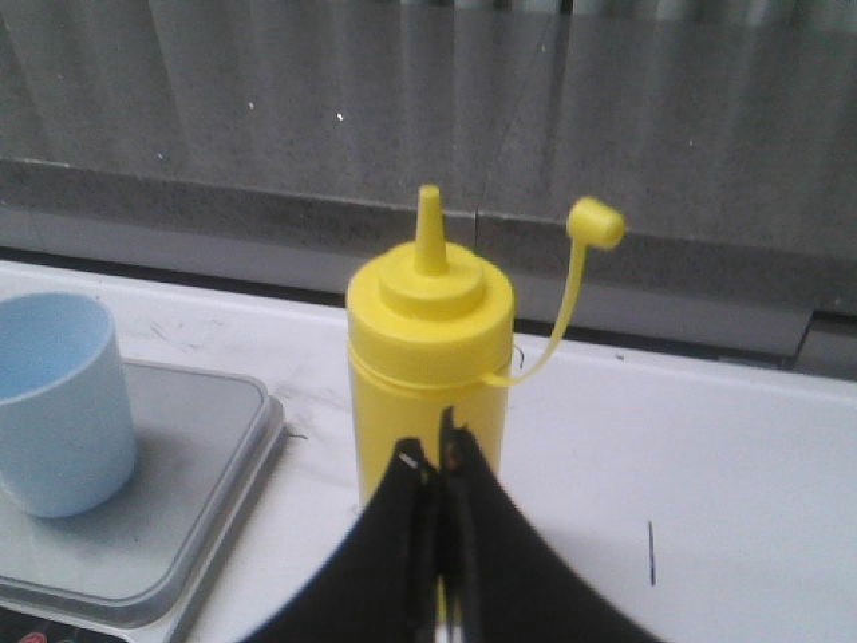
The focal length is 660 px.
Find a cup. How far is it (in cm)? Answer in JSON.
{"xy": [67, 429], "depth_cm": 26.5}
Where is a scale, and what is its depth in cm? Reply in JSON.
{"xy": [123, 569], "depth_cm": 28.4}
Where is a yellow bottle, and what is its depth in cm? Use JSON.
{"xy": [430, 304], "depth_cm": 21.3}
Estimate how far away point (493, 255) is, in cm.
45.3
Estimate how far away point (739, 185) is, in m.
0.481
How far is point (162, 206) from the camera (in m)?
0.490
